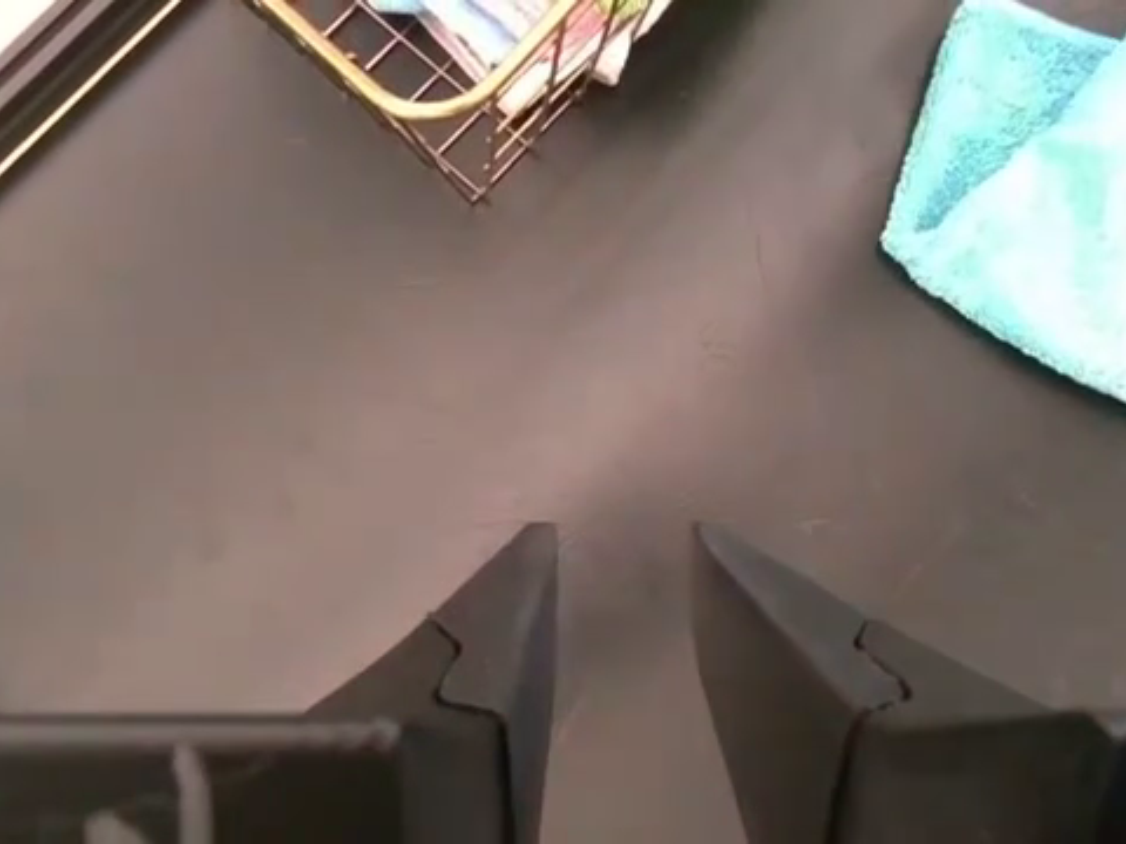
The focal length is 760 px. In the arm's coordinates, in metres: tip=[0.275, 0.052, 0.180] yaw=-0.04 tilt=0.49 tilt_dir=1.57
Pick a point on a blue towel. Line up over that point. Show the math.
Blue towel: at (1094, 219)
Going straight down, the gripper lands at: (593, 549)
Gap right in the image ≈ 0.198 m
Gap up in the image ≈ 0.128 m
Image right, in the arm's axes = (cos(yaw), sin(yaw)) = (cos(-0.04), sin(-0.04)) = (0.999, -0.040)
Image up, in the arm's axes = (-sin(yaw), cos(yaw)) = (0.040, 0.999)
Move = gap right × image right + gap up × image up = 0.198 × (0.999, -0.040) + 0.128 × (0.040, 0.999) = (0.203, 0.120) m
Target = tip + move = (0.275, 0.052) + (0.203, 0.120) = (0.478, 0.172) m
Length of the move = √(0.203² + 0.120²) = 0.236 m
Lined up before moving (within 0.02 m)? 0.236 ≥ 0.02, so no
